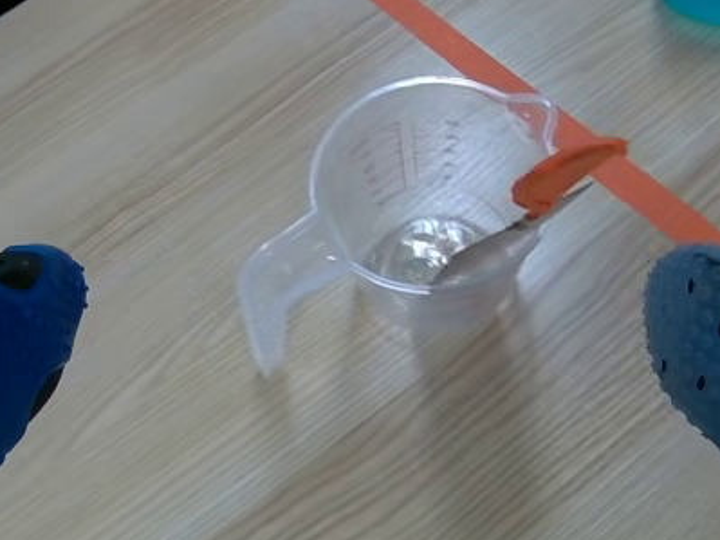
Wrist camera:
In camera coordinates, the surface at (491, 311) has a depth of 0.336 m.
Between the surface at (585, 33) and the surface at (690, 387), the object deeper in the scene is the surface at (585, 33).
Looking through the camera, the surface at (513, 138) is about 0.294 m away.
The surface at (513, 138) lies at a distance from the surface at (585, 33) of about 0.152 m.
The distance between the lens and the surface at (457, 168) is 0.329 m.
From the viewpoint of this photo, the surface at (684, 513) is 0.289 m away.
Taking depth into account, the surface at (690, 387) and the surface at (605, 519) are 0.211 m apart.
